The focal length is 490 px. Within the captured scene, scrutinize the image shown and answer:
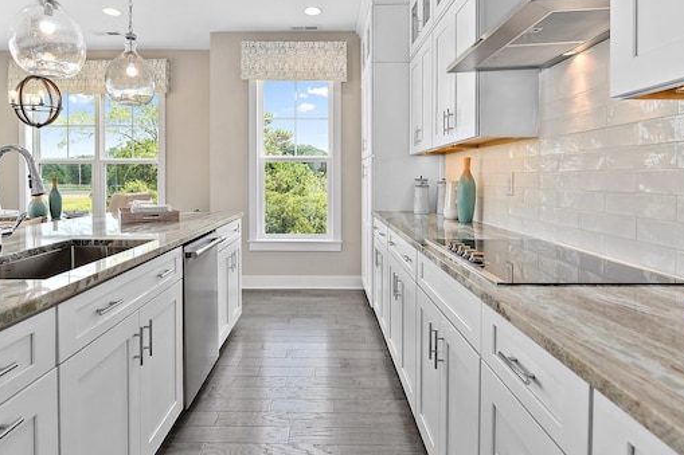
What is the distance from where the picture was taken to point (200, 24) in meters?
5.21

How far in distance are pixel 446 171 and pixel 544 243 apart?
2.01 metres

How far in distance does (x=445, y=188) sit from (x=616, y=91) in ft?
8.11

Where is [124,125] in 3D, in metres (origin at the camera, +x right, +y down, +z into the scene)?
(-2.79, -1.31, 6.16)

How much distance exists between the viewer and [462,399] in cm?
148

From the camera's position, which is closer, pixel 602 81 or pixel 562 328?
pixel 562 328

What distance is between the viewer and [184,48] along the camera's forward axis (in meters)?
6.06

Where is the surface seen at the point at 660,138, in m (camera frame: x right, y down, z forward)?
(0.95, -0.27, 1.52)

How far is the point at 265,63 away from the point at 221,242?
293cm

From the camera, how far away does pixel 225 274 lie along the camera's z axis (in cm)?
335

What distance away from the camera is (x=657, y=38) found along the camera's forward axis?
996mm

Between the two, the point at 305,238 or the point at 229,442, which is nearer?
the point at 229,442

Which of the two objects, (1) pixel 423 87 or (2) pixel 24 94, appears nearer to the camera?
(1) pixel 423 87

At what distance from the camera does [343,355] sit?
339cm

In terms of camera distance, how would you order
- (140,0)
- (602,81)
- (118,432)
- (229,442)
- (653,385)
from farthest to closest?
(140,0), (229,442), (602,81), (118,432), (653,385)

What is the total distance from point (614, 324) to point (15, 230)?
236cm

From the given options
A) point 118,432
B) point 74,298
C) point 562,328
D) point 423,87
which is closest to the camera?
point 562,328

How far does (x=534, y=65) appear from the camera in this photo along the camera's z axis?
92.3 inches

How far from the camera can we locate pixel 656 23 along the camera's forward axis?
1.00 m

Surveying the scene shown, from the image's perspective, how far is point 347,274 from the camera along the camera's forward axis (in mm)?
5623

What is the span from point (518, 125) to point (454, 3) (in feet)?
2.63

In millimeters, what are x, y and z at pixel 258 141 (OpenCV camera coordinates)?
(-951, -978, 5541)

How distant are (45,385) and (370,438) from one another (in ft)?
5.10
